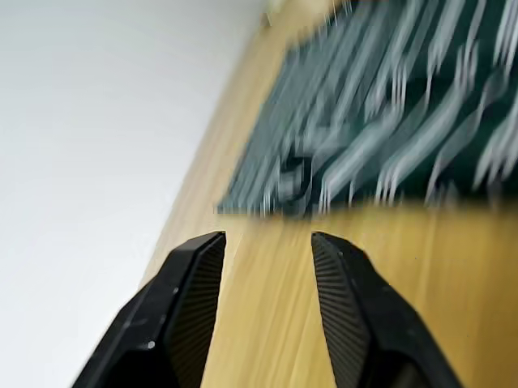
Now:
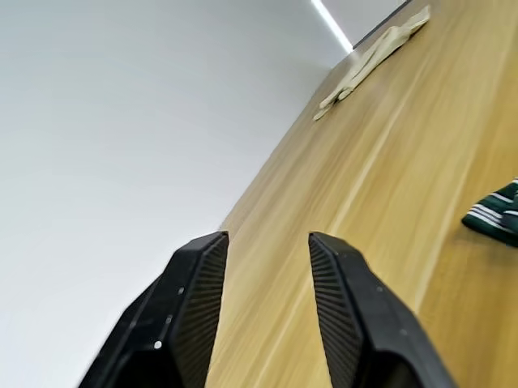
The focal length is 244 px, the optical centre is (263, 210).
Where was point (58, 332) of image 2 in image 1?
[73, 239]
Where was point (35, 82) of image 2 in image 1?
out of view
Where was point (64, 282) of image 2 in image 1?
[63, 202]
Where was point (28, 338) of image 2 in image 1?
[50, 247]
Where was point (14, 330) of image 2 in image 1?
[36, 243]
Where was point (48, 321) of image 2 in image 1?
[61, 232]
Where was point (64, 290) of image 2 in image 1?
[65, 208]
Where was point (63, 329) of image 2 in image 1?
[76, 236]
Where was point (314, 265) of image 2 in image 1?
on the gripper
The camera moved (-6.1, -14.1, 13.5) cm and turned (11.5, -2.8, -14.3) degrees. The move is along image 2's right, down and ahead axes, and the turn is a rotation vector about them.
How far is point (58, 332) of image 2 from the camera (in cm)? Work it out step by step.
In image 1: (73, 239)
Lens distortion: small
Without the rotation = (73, 239) rotated by (-11.5, 2.8, 14.3) degrees = (80, 241)
Disparity in y = 241 − 332 = -91 px
Pixels from centre = 241 − 210 = 31 px
Depth = (focal length × move down − pixels from centre × move ahead) ÷ disparity = (244 × (-14.1) − 31 × 13.5) ÷ (-91) = (-3440.4 − 418.5) ÷ (-91) = -3858.9 ÷ (-91) = 42.4 cm
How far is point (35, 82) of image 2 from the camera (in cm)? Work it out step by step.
In image 1: out of view, so can't triangulate
Depth by eye ≈ 46.1 cm
